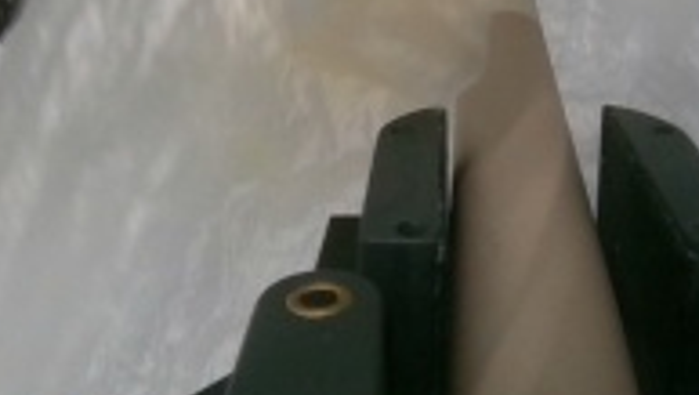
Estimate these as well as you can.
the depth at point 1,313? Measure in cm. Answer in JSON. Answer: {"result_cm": 16.9}
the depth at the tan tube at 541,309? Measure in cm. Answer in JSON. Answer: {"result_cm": 7.5}
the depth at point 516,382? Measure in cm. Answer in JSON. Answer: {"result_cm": 7.0}
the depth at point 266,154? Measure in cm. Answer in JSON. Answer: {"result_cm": 17.9}
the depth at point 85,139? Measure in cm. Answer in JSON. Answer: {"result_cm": 18.9}
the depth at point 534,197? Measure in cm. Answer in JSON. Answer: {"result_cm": 8.9}
